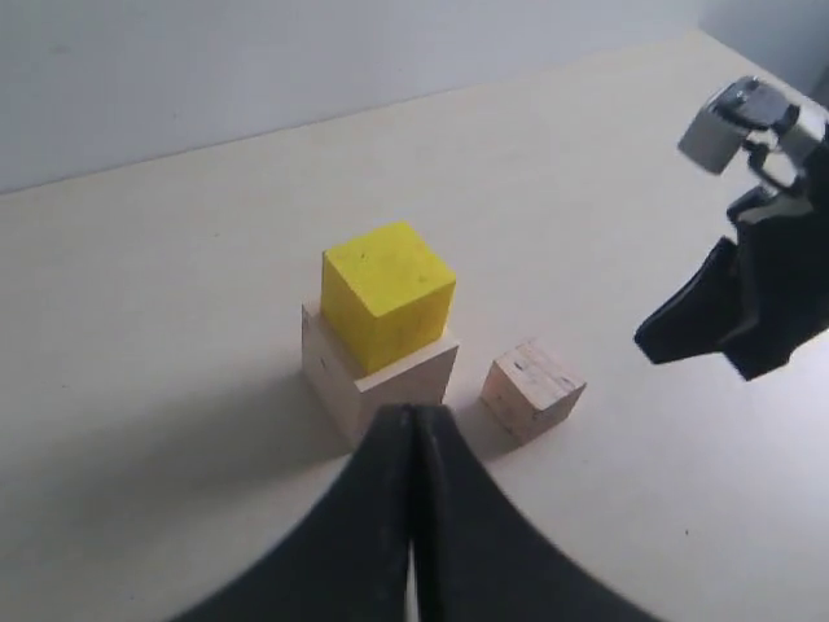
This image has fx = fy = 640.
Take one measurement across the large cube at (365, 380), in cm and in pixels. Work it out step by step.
Physical size ≈ 10.4 cm
Edges: (304, 367), (441, 397)
Size in the image = √((441 - 304)² + (397 - 367)²) = 140 px
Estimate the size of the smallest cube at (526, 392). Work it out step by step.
Physical size ≈ 6.2 cm
Edges: (499, 420), (556, 362)
Size in the image = √((556 - 499)² + (420 - 362)²) = 81 px
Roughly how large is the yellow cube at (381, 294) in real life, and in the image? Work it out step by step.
Physical size ≈ 8.6 cm
Edges: (329, 322), (444, 263)
Size in the image = √((444 - 329)² + (322 - 263)²) = 129 px
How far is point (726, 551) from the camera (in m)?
0.442
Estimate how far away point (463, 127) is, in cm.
73.9
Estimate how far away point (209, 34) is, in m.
0.575
